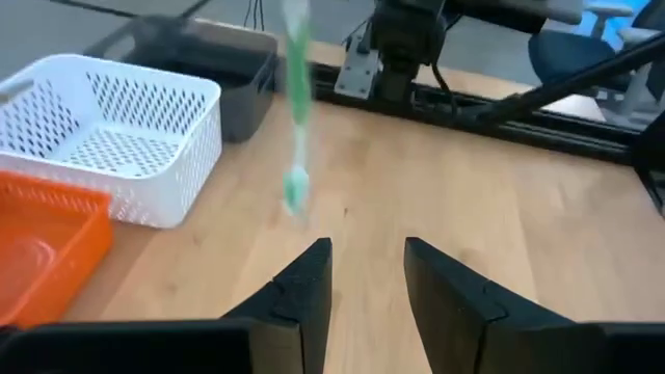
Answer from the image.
Measure how far the dark grey bin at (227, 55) is from the gripper's fingertips. Report lengths in centimeters.

44.2 centimetres

